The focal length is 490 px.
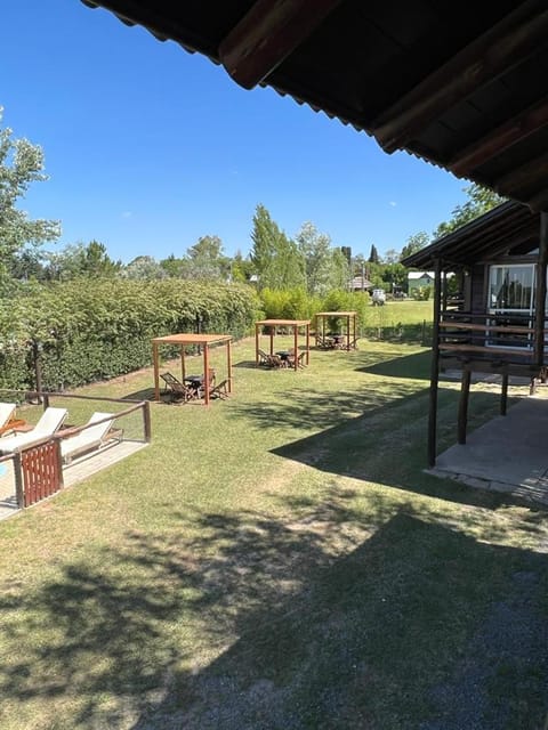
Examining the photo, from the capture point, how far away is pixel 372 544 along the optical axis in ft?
19.8

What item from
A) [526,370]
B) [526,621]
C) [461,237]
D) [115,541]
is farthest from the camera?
[461,237]

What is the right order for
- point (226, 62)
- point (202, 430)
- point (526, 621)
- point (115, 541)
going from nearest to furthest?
point (226, 62) → point (526, 621) → point (115, 541) → point (202, 430)

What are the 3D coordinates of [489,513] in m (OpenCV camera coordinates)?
(3.01, 2.08, 6.89)

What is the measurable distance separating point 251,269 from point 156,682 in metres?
62.0

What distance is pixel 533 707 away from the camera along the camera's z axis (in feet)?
11.7

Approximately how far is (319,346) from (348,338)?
7.87 feet

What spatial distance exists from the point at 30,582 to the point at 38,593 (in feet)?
0.97

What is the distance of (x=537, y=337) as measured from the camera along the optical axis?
718 cm

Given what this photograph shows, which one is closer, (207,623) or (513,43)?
(513,43)

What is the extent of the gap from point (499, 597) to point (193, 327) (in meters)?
19.7

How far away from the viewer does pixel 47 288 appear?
16547mm

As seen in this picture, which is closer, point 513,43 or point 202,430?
point 513,43

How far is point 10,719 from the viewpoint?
3574 millimetres

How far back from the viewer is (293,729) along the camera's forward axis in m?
3.41

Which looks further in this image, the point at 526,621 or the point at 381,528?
the point at 381,528

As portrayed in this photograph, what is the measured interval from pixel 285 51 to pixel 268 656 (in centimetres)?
430

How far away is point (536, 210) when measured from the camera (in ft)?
14.0

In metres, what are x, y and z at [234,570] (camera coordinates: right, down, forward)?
(-0.44, 2.31, 5.52)

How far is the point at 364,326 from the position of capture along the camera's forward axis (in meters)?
33.5

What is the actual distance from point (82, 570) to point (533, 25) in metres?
6.07

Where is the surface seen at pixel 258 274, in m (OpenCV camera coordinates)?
(-1.55, -9.12, 49.56)

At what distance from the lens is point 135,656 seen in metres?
4.19
